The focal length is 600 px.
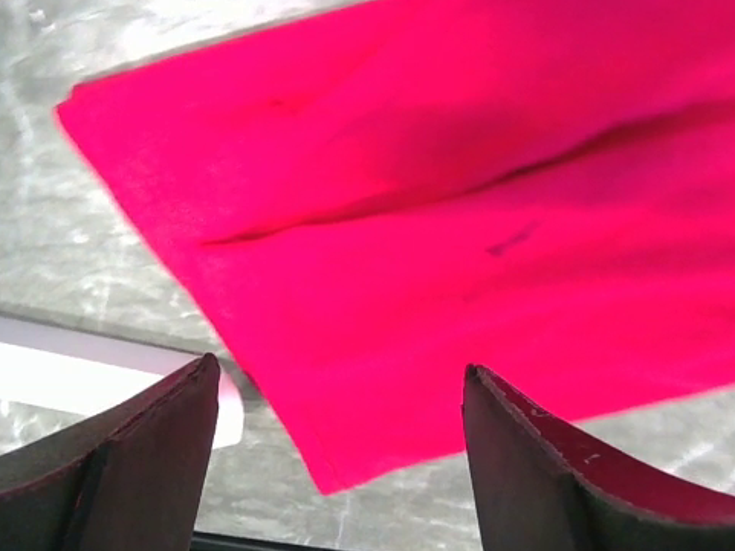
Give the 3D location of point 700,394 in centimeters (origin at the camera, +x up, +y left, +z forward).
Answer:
(-5.0, -14.1, 24.9)

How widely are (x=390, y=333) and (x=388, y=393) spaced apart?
0.032 metres

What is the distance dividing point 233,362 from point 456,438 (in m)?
0.106

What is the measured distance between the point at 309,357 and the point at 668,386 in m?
0.149

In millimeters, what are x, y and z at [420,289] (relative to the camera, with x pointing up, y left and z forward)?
(-5, -20, 230)

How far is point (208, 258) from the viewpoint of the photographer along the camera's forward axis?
228mm

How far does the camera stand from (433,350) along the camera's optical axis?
0.245 meters

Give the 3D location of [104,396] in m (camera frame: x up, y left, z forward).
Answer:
(-0.051, 0.111, 0.248)

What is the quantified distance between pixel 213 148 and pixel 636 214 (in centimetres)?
14.6

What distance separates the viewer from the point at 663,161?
0.193m

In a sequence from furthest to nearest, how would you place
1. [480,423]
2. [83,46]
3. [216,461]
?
[216,461], [83,46], [480,423]

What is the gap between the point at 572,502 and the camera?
72 millimetres

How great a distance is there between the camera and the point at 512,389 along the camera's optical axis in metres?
0.123

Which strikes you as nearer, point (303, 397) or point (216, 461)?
point (303, 397)

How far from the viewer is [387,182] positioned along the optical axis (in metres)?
0.206

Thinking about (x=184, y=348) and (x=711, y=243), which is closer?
(x=711, y=243)

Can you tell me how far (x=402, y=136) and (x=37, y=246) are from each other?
15.3cm

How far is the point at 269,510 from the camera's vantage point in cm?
31.6

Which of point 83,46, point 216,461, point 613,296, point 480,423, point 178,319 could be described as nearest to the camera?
point 480,423

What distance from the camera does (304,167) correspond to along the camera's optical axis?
0.206 meters

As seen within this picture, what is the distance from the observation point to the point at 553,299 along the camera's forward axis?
8.96 inches

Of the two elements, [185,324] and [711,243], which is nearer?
[711,243]

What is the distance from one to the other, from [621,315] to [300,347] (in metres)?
0.127
